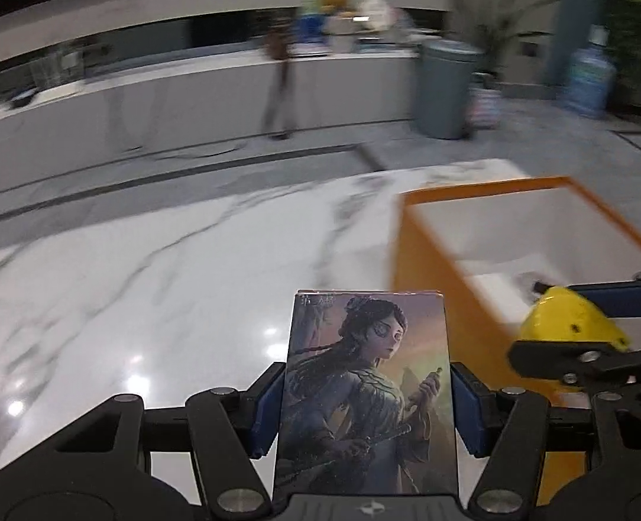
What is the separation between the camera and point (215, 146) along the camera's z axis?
66.67 inches

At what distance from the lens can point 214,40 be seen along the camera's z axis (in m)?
1.72

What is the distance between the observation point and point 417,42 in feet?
5.39

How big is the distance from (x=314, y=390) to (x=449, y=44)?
180.5cm

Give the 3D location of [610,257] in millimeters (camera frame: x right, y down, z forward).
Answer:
(303, -4, 394)

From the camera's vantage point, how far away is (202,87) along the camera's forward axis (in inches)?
61.22

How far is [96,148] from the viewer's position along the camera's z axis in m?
1.54

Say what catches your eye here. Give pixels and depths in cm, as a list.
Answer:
- orange bin (429,274): 36.7 cm
- tape measure (570,319): 18.2 cm
- marble table (133,322): 42.6 cm
- picture box (368,392): 12.6 cm

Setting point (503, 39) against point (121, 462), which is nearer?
point (121, 462)

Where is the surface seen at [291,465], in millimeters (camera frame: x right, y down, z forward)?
(-9, 55, 110)

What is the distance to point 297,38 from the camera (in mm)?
1778

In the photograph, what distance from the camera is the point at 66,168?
1537 mm

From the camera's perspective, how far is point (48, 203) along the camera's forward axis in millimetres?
1396

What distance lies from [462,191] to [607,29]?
2662 millimetres

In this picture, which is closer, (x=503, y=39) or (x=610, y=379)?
(x=610, y=379)

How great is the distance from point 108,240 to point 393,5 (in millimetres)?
1816

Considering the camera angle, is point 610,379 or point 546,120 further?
point 546,120

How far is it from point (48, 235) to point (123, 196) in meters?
0.30
